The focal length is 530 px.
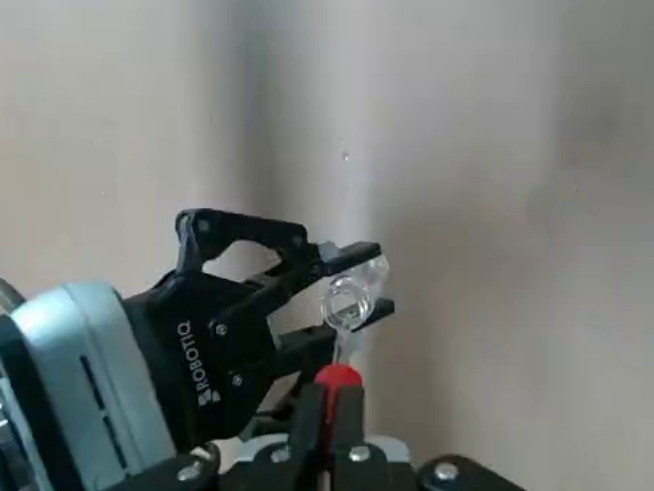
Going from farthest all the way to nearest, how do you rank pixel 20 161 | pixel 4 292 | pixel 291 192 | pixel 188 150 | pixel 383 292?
pixel 20 161 > pixel 188 150 > pixel 291 192 > pixel 383 292 > pixel 4 292

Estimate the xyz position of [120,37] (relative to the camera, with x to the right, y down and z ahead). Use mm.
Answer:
(-239, -243, 615)

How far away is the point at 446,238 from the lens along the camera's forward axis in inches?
16.98

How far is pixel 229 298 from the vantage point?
0.246 m

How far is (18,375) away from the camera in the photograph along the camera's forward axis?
0.448 feet

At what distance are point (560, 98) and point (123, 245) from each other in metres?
0.556

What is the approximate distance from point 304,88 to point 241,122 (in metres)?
0.088

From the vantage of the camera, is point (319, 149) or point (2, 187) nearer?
point (319, 149)

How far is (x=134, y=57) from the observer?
0.608m

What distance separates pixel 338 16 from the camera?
1.459 feet

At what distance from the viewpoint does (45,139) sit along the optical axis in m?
0.751

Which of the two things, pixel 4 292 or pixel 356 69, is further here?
pixel 356 69

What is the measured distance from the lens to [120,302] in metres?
0.153

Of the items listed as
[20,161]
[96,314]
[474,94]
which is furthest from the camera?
[20,161]

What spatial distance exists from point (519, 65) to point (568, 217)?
11.6 cm

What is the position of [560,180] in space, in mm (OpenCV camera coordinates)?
(170, -47, 368)

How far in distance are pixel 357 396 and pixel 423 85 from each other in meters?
0.328

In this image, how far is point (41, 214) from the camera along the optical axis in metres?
0.801

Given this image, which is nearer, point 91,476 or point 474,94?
point 91,476

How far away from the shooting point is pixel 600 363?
38.0cm

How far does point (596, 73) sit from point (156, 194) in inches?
19.30

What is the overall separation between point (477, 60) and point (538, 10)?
54mm

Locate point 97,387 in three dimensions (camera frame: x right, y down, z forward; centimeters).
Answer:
(-6.1, 3.8, 14.5)
